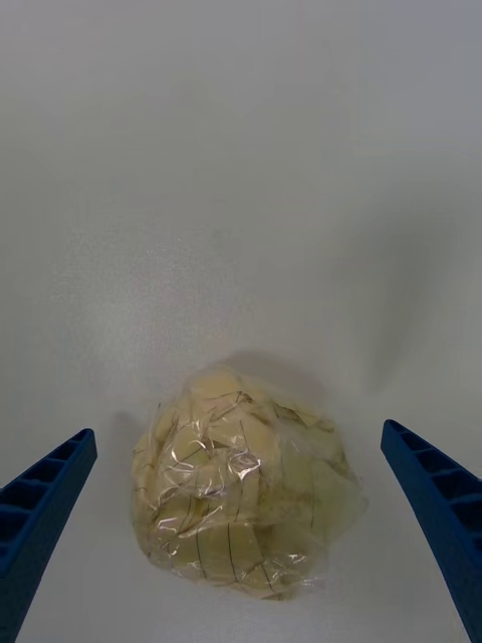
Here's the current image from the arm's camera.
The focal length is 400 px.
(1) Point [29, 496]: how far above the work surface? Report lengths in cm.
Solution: roughly 4.9 centimeters
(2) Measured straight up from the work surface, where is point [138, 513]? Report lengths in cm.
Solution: roughly 4.8 centimeters
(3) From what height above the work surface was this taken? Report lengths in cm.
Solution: roughly 15.1 centimeters
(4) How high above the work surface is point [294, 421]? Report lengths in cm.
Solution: roughly 3.8 centimeters
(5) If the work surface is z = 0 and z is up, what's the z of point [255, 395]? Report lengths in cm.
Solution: roughly 3.8 centimeters
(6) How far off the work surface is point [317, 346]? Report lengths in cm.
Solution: roughly 0.0 centimeters
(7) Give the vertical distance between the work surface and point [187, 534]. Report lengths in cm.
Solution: roughly 5.6 centimeters
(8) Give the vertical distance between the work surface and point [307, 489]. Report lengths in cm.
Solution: roughly 5.3 centimeters
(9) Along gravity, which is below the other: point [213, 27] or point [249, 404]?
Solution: point [213, 27]
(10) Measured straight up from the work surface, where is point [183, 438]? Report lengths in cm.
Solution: roughly 4.5 centimeters
